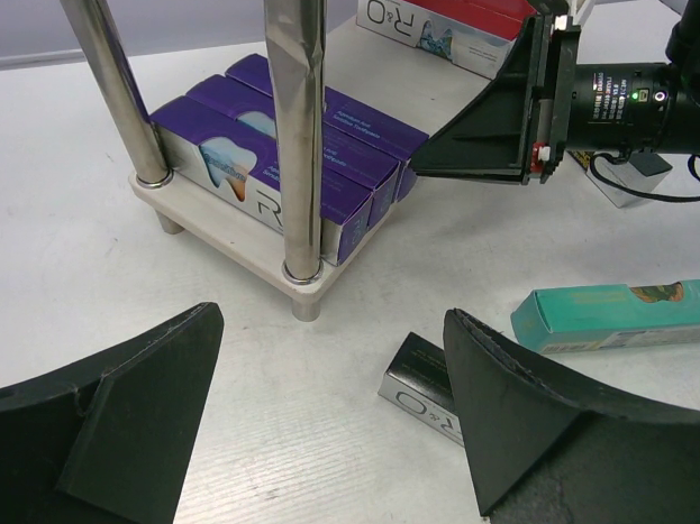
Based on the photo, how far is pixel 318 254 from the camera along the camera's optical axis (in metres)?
0.307

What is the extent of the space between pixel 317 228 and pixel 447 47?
0.323 m

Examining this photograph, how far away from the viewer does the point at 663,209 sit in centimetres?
48.1

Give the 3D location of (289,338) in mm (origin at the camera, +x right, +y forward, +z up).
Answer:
(-50, 366, -63)

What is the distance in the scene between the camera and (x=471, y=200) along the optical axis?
0.468 m

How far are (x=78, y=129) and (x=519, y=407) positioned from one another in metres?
0.553

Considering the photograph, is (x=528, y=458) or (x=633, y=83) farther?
(x=633, y=83)

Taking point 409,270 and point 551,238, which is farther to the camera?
point 551,238

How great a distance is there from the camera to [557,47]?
10.75 inches

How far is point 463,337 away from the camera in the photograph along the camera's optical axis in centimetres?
12.8

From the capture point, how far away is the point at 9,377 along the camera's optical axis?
331mm

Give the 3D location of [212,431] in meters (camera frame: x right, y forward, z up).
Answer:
(-0.100, 0.320, -0.124)

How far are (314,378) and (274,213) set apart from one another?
0.435ft

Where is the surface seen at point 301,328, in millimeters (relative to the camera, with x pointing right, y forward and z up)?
(-41, 372, -56)

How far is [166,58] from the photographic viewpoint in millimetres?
571

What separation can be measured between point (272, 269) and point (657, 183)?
1.343ft

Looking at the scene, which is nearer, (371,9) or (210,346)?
(210,346)

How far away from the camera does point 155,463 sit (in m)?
0.097

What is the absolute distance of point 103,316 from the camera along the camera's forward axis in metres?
0.365

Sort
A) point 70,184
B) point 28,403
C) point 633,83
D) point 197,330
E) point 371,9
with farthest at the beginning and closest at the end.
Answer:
point 371,9 → point 70,184 → point 633,83 → point 197,330 → point 28,403

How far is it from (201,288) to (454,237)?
0.801ft

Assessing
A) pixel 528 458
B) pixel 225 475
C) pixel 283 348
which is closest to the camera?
pixel 528 458

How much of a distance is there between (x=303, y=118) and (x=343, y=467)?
240 mm
